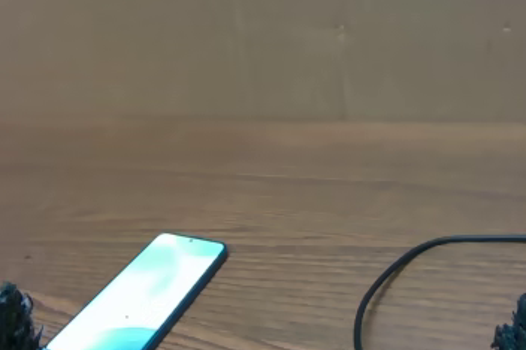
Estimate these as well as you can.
Would the gripper still be short of the phone at column 99, row 349 after advancing 20 inches in the direction it points? True or false?
=> False.
In the gripper's frame of reference, is the phone at column 99, row 349 up or down from the jaws' axis, and how much? No need to be exact.
=> Offset is 8 inches down.
Based on this wrist cam shot, is the phone at column 99, row 349 left of where the TCP is now? True or false?
=> True.
